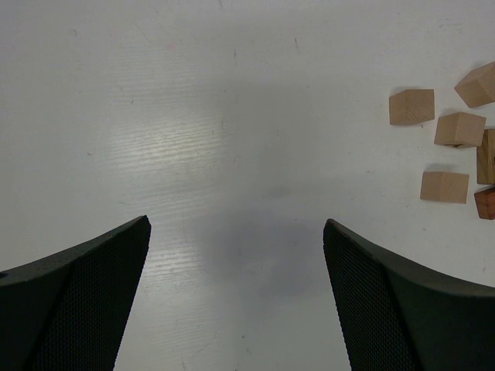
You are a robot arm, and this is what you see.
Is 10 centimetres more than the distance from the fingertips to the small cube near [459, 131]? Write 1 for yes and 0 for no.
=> 0
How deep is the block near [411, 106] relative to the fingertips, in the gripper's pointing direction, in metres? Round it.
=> 0.17 metres more.
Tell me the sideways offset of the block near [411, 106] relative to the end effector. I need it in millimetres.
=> Just about 165 millimetres to the right.
